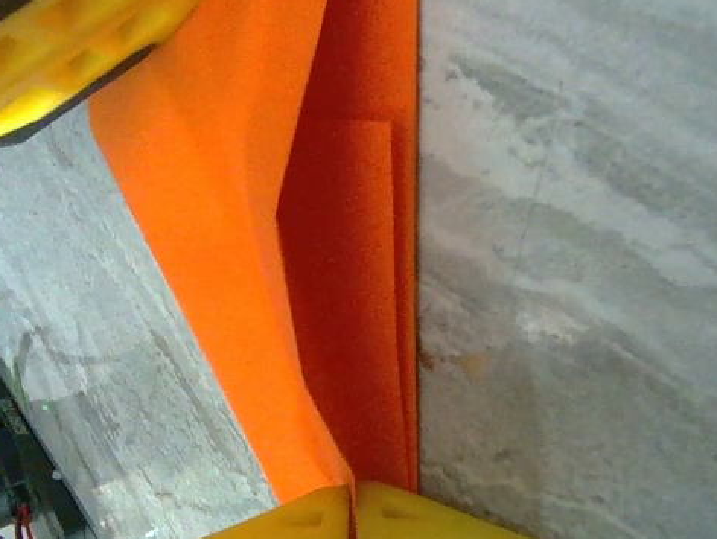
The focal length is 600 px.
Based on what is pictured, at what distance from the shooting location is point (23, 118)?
102 millimetres

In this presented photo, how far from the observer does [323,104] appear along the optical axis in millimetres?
82

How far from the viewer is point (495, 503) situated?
75 millimetres

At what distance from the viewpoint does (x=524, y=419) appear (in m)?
0.07

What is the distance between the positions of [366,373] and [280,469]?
3.9cm

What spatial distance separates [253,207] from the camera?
10.1cm

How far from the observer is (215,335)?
123mm

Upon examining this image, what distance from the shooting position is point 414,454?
0.277 feet

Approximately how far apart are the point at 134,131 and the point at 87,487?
0.19 meters

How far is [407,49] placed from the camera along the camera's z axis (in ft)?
0.23

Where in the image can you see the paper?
[346,227]

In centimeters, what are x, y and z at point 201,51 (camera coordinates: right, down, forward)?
(-2.6, -3.7, 10.0)

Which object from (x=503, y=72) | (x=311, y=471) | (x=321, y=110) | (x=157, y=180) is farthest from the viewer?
(x=157, y=180)

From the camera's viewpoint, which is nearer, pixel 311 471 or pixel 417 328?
pixel 417 328

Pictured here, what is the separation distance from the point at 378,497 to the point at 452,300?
3.1 cm

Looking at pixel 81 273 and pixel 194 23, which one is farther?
pixel 81 273

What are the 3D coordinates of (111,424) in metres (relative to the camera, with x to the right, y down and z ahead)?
(-0.085, 0.053, 0.201)

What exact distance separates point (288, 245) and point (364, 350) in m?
0.02
